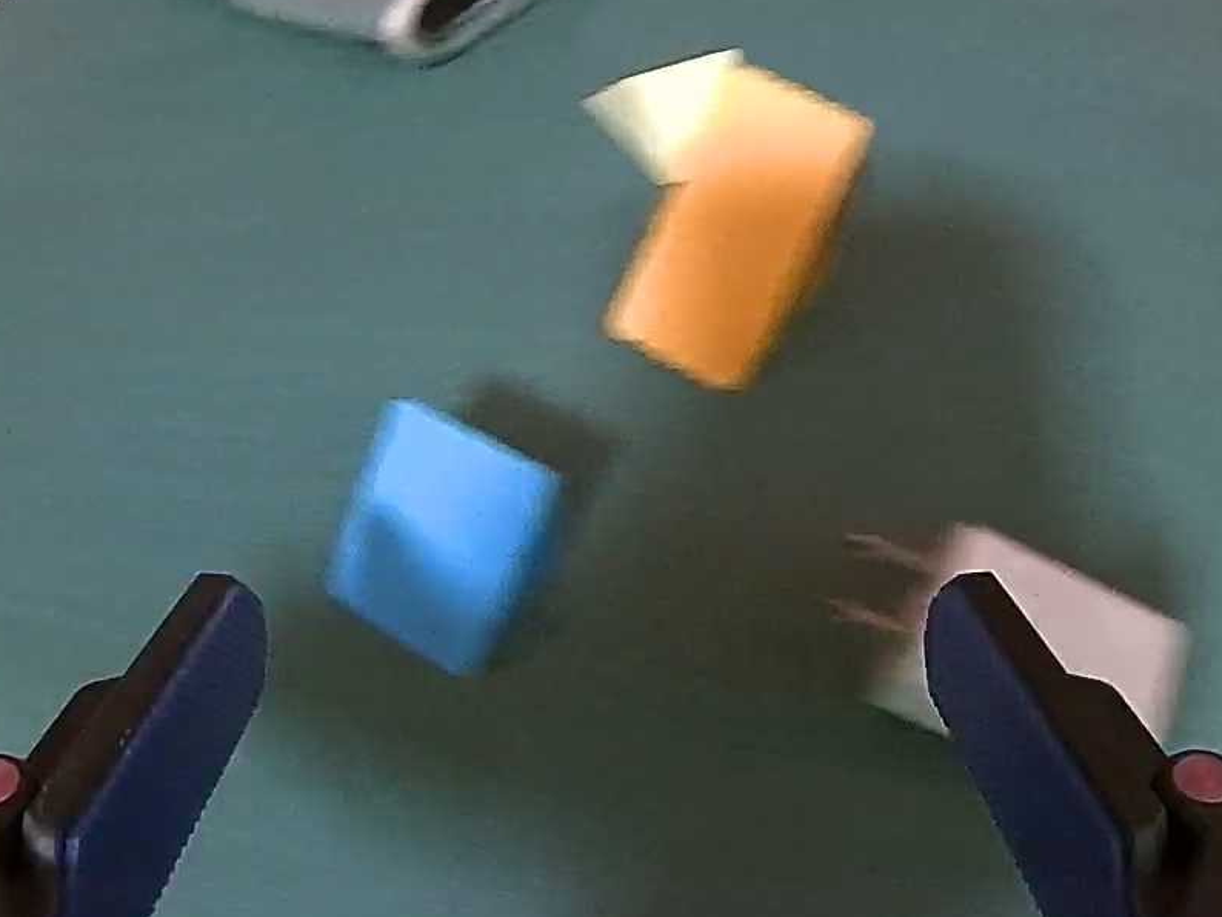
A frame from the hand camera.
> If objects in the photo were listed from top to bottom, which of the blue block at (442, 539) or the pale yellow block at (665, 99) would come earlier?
The pale yellow block
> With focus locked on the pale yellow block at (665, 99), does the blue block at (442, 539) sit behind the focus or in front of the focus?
In front of the focus
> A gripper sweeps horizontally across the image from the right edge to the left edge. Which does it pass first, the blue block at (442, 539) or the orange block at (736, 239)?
The orange block
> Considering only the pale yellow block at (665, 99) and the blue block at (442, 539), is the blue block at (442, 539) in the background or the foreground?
The foreground
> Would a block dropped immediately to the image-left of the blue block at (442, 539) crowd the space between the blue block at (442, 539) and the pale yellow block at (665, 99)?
No
